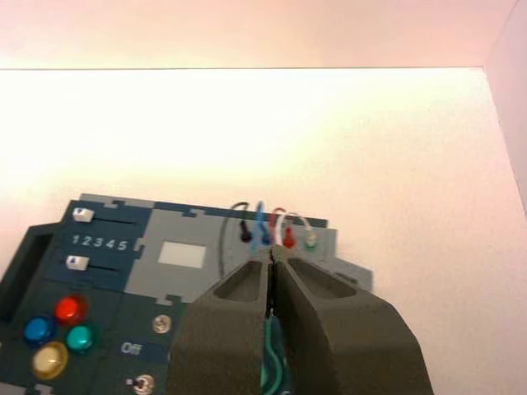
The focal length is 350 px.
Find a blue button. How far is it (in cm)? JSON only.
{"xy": [39, 329], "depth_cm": 34.1}
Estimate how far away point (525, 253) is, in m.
0.414
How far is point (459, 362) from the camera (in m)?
0.365
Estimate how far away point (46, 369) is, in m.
0.321
